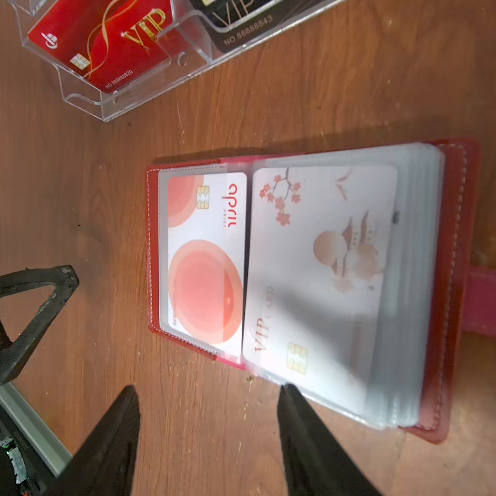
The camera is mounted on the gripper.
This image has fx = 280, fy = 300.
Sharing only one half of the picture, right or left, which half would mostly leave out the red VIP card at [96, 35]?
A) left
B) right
B) right
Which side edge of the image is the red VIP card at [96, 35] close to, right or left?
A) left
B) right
A) left
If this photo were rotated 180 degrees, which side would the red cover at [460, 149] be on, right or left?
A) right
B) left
B) left
